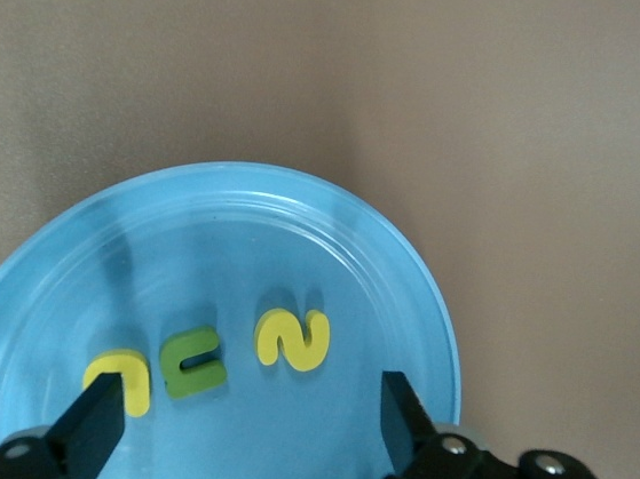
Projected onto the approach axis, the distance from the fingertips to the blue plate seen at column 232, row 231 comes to 0.018 m.
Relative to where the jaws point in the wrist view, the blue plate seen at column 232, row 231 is 0.054 m up.
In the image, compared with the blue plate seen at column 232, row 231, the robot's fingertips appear lower.
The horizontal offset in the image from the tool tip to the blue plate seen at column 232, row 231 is 0.009 m to the left.
